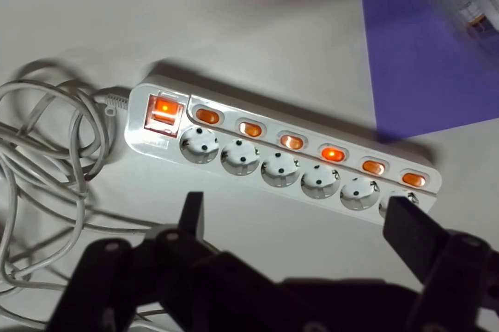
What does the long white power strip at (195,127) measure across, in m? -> 0.079 m.
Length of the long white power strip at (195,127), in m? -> 0.312 m.
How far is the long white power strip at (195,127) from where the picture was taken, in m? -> 0.323 m.
